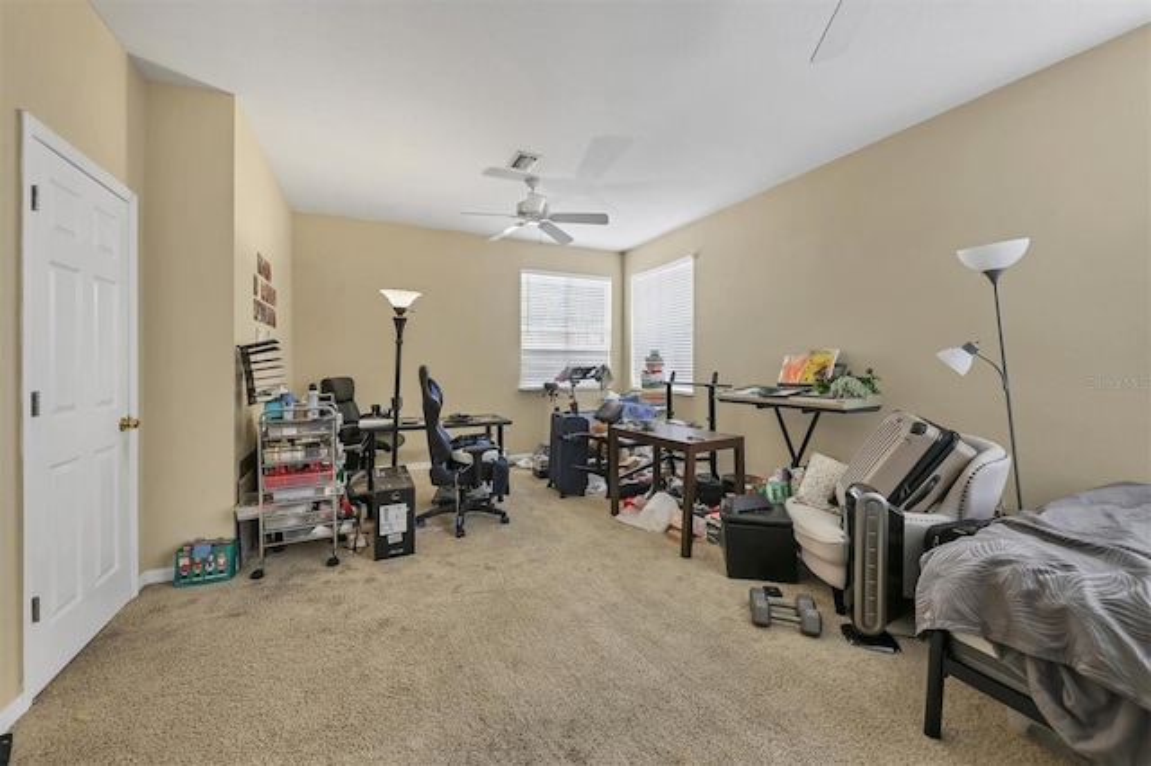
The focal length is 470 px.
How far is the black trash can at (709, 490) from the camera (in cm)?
362.3
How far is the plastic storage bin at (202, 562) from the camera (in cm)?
261.1
